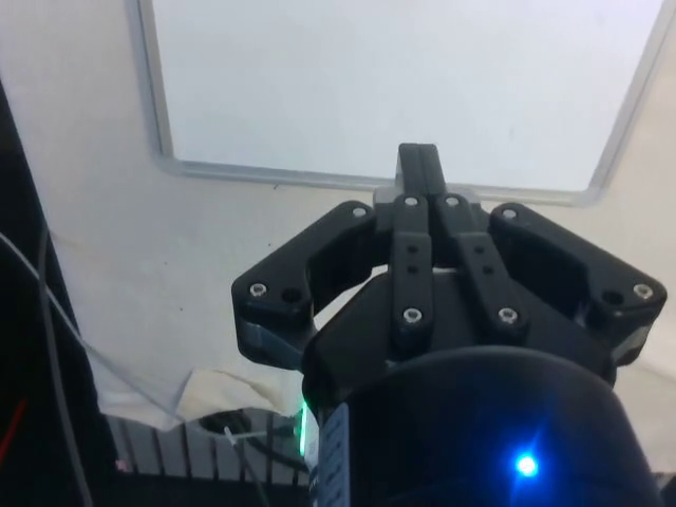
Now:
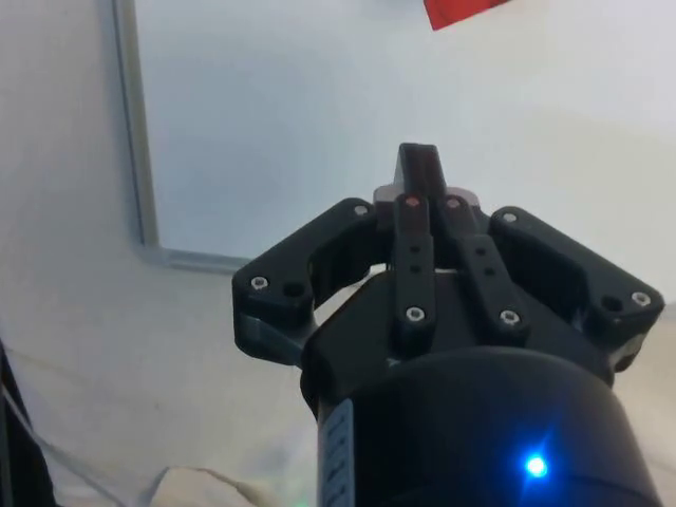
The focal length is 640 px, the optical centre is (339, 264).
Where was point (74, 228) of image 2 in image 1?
[110, 145]
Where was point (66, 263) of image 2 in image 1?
[104, 176]
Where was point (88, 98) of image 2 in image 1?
[118, 35]
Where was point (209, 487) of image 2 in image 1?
[227, 388]
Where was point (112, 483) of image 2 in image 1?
[147, 388]
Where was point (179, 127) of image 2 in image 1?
[184, 54]
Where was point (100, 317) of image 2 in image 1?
[132, 225]
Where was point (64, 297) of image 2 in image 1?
[104, 207]
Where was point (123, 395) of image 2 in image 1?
[152, 299]
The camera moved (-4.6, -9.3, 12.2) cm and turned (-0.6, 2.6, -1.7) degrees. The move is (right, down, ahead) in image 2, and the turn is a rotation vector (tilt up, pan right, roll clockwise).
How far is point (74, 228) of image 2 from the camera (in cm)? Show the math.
Same point in image 1: (110, 145)
Lens distortion: small
With the camera's turn undone = (110, 145) rotated by (0.6, -2.6, 1.7) degrees = (80, 129)
Disparity in y = 129 − 228 = -99 px
Pixels from centre = 129 − 264 = -135 px
Depth = (focal length × move down − pixels from centre × move ahead) / disparity = (640 × (-9.3) − (-135) × 12.2) / (-99) = (-5952 − (-1647)) / (-99) = -4305 / (-99) = 43.5 cm
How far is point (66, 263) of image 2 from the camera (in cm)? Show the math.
Same point in image 1: (104, 176)
Lens distortion: small
With the camera's turn undone = (104, 176) rotated by (0.6, -2.6, 1.7) degrees = (73, 160)
Disparity in y = 160 − 263 = -103 px
Pixels from centre = 160 − 264 = -104 px
Depth = (focal length × move down − pixels from centre × move ahead) / disparity = (640 × (-9.3) − (-104) × 12.2) / (-103) = (-5952 − (-1268.8)) / (-103) = -4683.2 / (-103) = 45.5 cm
